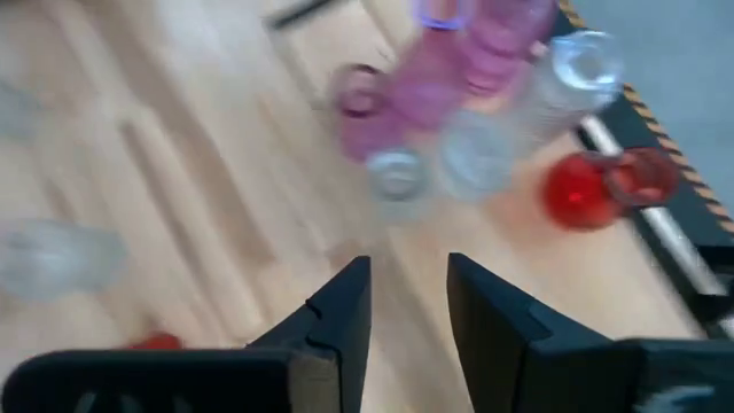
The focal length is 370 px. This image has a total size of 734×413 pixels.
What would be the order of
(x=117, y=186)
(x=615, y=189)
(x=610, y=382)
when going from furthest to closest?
(x=117, y=186) → (x=615, y=189) → (x=610, y=382)

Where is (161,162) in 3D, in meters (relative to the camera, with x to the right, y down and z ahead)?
(-0.234, -0.049, 0.408)

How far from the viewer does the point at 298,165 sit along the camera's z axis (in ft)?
1.312

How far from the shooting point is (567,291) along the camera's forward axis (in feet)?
1.078

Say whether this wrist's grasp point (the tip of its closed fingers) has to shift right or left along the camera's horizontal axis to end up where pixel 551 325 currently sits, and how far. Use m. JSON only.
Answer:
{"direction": "right", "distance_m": 0.021}

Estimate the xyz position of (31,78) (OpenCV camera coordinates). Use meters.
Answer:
(-0.395, -0.148, 0.426)

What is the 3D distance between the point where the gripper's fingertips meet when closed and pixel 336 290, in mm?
35

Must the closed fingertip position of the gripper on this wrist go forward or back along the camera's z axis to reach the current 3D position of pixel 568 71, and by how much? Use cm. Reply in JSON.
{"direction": "forward", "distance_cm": 10.9}

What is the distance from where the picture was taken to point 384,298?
1.249 feet

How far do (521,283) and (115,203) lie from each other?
1.405 feet

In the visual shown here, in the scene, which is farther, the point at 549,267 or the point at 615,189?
the point at 549,267

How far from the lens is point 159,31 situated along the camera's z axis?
0.424m

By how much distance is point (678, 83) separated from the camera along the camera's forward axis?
4.067 ft

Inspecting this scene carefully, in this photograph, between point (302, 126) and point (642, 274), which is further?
point (302, 126)

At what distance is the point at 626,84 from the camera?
1.247m

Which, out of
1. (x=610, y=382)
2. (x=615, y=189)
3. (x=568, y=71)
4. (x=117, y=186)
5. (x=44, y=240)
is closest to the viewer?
(x=610, y=382)

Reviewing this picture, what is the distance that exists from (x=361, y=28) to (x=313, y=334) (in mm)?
413

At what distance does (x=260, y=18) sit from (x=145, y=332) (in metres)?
0.364

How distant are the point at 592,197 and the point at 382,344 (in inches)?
9.24

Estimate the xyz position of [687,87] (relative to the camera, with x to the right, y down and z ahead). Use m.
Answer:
(1.052, -0.400, 1.237)

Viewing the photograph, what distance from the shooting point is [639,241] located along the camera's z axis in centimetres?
32.9

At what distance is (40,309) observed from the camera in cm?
39.7

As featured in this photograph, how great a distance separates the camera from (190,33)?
422 mm

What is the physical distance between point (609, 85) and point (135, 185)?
44.5 centimetres

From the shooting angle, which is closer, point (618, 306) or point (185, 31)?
point (618, 306)

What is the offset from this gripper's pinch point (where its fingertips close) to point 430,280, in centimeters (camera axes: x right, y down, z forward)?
(4.1, 4.8, 22.6)

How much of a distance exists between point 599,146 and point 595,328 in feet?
0.574
